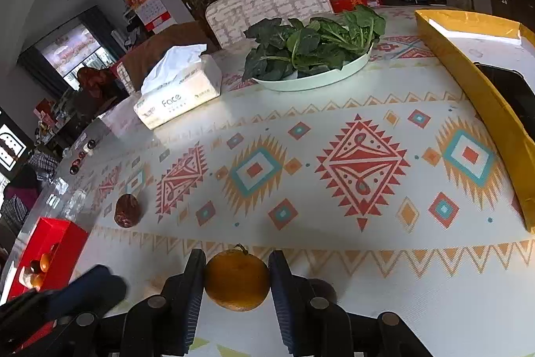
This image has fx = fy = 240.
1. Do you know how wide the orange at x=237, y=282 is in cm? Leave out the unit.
3.3
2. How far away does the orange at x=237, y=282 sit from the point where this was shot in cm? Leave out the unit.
10.5
